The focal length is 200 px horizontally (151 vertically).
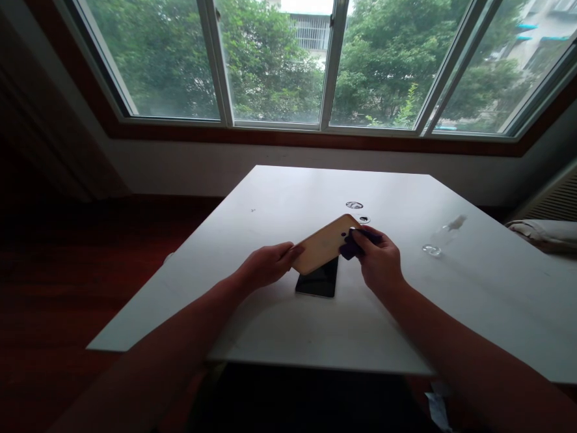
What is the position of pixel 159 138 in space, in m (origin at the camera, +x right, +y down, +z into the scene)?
(-0.993, -0.796, 1.651)

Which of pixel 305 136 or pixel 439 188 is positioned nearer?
pixel 439 188

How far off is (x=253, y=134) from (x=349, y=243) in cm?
158.7

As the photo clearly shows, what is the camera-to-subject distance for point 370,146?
5.521 ft

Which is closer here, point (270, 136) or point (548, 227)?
point (548, 227)

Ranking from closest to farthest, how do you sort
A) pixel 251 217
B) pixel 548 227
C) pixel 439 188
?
pixel 251 217
pixel 439 188
pixel 548 227

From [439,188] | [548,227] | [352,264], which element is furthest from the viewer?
[548,227]

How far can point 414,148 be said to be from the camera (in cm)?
171.5

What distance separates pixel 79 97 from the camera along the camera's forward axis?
1.432 metres

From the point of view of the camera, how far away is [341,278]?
0.404 meters

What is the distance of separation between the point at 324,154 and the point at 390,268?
1600 millimetres

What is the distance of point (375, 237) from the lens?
371 millimetres

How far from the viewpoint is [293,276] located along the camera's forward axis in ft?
1.332

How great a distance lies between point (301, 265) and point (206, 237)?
27.9 cm

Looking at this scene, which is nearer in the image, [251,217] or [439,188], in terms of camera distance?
[251,217]

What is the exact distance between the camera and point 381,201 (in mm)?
736

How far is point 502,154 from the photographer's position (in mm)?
1703

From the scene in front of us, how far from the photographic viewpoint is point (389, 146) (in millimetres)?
1710

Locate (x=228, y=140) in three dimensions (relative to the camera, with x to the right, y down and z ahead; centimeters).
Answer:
(-46.5, -78.5, 163.0)

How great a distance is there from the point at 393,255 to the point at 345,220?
0.370ft

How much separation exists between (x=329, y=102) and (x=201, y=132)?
0.979m

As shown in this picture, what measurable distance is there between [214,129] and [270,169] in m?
0.895

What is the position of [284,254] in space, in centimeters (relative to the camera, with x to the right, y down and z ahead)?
(-0.6, 9.0, 36.2)
